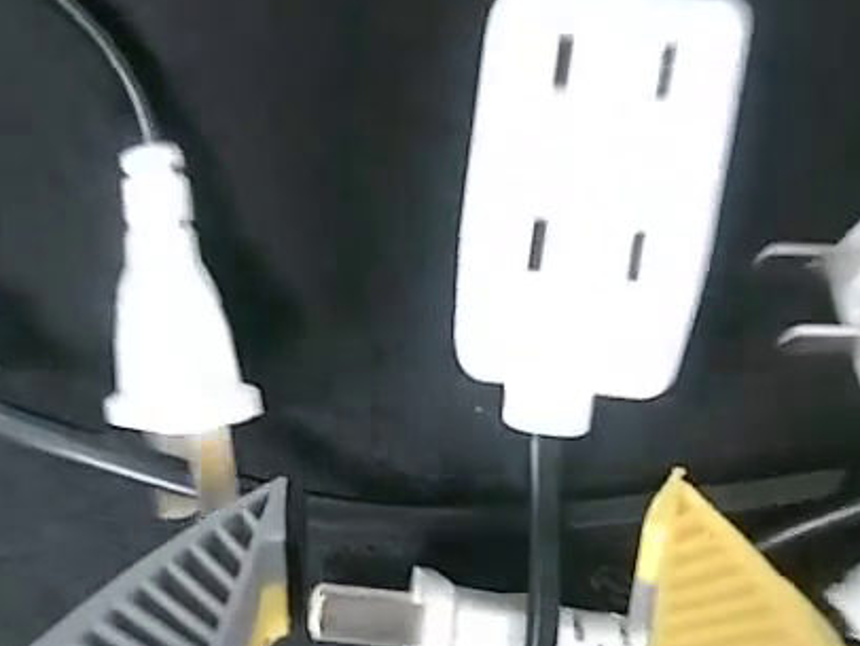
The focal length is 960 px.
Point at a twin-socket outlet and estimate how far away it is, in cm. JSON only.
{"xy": [598, 183], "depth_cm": 11.7}
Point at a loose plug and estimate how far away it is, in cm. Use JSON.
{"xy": [445, 627], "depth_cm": 14.2}
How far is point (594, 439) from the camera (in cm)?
14.7
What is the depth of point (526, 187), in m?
0.118
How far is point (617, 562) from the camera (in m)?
0.152
